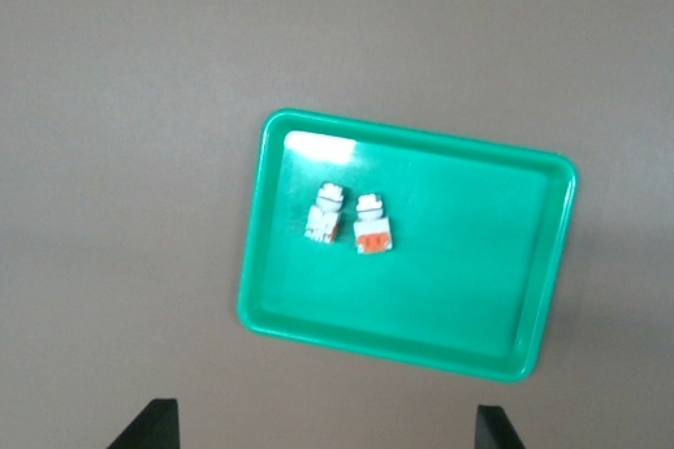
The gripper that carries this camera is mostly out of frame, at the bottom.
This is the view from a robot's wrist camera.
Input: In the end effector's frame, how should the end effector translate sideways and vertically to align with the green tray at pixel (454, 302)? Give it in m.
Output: right 0.117 m and down 0.040 m
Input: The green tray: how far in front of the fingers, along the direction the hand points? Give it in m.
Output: 0.405 m
